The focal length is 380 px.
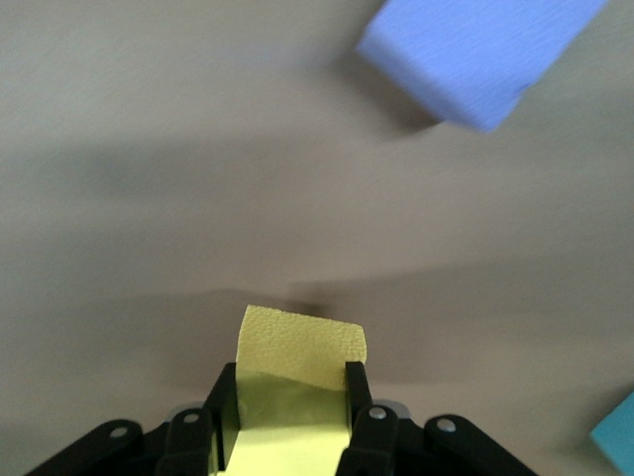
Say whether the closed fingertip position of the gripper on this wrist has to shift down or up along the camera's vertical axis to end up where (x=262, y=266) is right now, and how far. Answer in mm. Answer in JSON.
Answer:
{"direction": "up", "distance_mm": 44}

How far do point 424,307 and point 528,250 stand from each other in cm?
6.9

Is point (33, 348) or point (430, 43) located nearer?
point (430, 43)

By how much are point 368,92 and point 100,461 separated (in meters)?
0.182

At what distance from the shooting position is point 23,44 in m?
0.188

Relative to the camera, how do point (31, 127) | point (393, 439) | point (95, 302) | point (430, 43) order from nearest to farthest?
1. point (393, 439)
2. point (430, 43)
3. point (31, 127)
4. point (95, 302)

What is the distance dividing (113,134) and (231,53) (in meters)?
0.076

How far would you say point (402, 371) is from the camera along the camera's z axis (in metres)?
0.251

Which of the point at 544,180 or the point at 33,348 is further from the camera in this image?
the point at 33,348

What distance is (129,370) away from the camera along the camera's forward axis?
253 mm

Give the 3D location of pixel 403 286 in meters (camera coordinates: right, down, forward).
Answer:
(0.051, 0.028, 0.230)

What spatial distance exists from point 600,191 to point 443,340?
0.405 feet

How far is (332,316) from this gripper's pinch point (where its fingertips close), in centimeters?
7.7

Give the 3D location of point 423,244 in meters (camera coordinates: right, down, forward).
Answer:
(0.060, 0.003, 0.221)

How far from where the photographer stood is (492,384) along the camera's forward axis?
254 mm

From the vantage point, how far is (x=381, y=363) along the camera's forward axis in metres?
0.249

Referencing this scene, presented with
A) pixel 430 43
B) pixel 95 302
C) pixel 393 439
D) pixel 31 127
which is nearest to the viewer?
pixel 393 439

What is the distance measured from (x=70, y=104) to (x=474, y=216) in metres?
0.224

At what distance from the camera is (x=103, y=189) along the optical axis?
0.212m

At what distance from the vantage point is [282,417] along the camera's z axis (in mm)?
140

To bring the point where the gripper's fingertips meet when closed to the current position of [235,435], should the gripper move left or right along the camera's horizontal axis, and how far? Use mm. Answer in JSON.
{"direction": "left", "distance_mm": 20}

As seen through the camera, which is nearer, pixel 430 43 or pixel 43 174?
pixel 430 43

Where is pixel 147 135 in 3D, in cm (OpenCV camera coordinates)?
(-9.1, -5.5, 20.1)

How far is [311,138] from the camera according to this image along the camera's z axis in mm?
201

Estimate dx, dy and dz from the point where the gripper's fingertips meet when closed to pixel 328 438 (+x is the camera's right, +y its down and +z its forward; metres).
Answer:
(0.014, 0.014, -0.022)

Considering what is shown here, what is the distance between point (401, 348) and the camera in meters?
0.245

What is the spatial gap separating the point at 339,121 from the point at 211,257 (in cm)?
10.5
